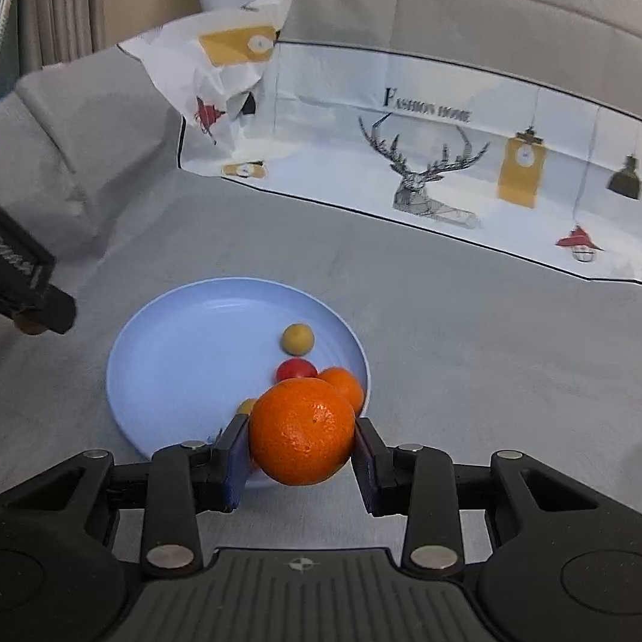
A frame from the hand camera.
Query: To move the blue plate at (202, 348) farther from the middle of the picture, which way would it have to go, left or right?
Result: left
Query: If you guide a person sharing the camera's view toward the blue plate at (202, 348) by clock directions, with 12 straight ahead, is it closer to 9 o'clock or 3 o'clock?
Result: 9 o'clock
